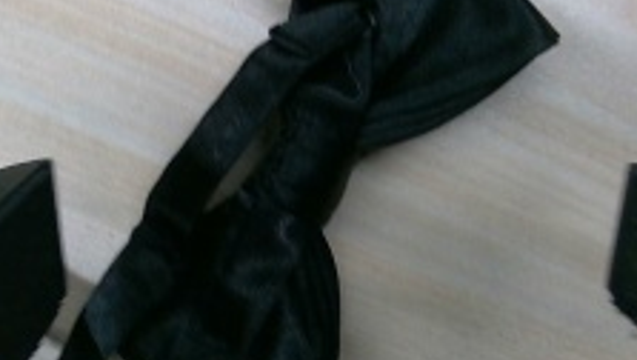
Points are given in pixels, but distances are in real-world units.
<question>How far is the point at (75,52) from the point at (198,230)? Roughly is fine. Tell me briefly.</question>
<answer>About 4 cm.</answer>
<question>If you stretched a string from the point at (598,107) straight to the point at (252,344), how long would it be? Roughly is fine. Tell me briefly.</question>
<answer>About 8 cm.</answer>
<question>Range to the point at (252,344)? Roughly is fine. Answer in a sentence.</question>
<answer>It's 12 cm away.</answer>
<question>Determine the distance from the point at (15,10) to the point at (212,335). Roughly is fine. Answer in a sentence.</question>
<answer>My estimate is 7 cm.</answer>
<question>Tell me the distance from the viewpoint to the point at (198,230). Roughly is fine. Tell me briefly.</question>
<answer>Looks like 12 cm.</answer>
